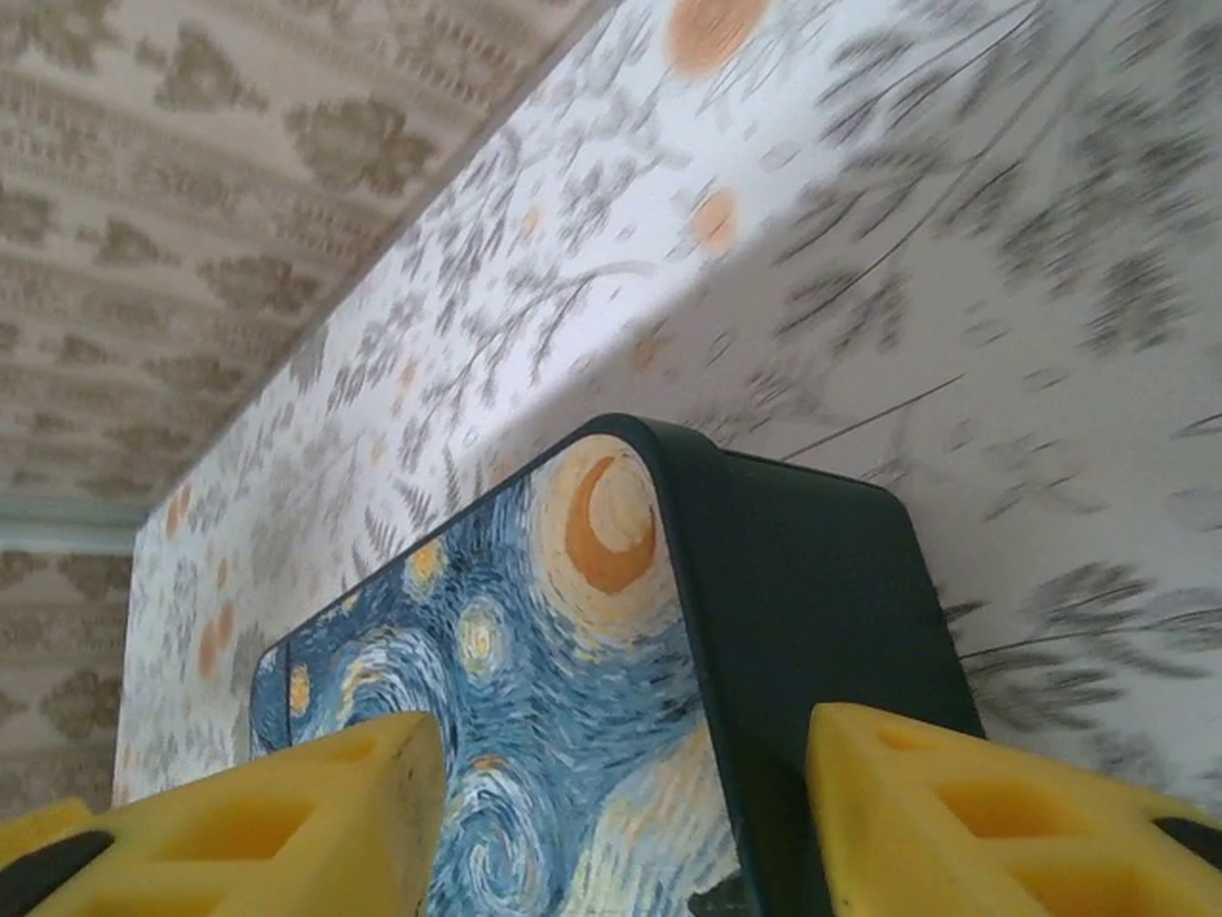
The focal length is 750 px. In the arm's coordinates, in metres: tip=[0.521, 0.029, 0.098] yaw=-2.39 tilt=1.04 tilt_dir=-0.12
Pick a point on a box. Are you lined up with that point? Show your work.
Box: pixel (575, 669)
Going straight down, the gripper lands at: (657, 739)
Gap right in the image: about -0.017 m
Gap up in the image: about 0.009 m
Image right, in the arm's axes = (cos(yaw), sin(yaw)) = (cos(-2.39), sin(-2.39)) = (-0.731, -0.683)
Image up, in the arm's axes = (-sin(yaw), cos(yaw)) = (0.683, -0.731)
Move = gap right * image right + gap up * image up = -0.017 * (-0.731, -0.683) + 0.009 * (0.683, -0.731) = (0.019, 0.005) m
New position = tip + move = (0.521, 0.029) + (0.019, 0.005) = (0.540, 0.034) m
Distance to move = sqrt(0.019^2 + 0.005^2) = 0.01965 m
Lined up (within 0.02 m)? 0.01965 < 0.02, so yes
